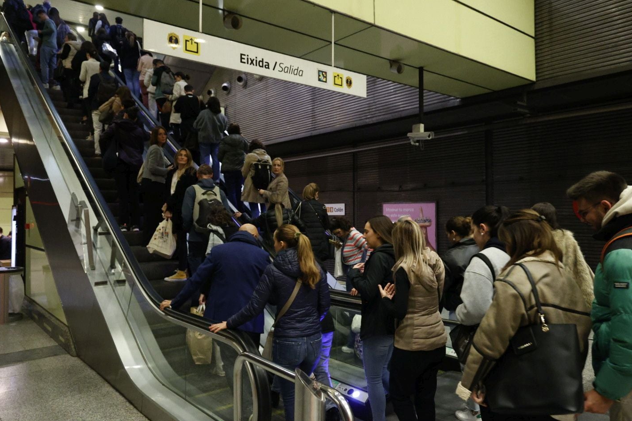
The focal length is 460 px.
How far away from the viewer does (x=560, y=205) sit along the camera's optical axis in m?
7.00

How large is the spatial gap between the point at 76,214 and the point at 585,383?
221 inches

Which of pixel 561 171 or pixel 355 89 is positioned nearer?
pixel 355 89

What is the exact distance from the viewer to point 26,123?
6684 millimetres

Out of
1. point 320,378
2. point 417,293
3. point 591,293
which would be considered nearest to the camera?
point 591,293

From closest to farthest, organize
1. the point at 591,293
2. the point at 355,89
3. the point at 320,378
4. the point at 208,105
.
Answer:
the point at 591,293, the point at 320,378, the point at 355,89, the point at 208,105

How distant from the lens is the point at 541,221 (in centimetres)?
198

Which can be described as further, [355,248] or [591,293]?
[355,248]

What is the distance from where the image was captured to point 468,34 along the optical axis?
19.2 feet

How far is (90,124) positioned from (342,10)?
16.6 feet

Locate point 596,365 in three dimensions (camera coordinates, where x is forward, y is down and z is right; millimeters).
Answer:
(1808, 622, 1128)

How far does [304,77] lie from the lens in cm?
412

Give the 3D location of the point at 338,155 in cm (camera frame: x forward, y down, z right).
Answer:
(1092, -133, 54)

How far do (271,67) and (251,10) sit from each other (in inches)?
53.4

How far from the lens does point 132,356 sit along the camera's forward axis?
4.33 m

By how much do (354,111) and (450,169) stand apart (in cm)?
259

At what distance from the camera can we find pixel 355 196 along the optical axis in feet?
34.3

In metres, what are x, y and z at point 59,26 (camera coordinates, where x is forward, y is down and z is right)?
(9.25, -3.70, -5.13)

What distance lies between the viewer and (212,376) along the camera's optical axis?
126 inches

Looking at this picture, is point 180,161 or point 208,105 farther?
point 208,105

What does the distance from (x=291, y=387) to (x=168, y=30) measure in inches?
107

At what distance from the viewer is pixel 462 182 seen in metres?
8.34

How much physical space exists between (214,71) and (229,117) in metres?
1.78
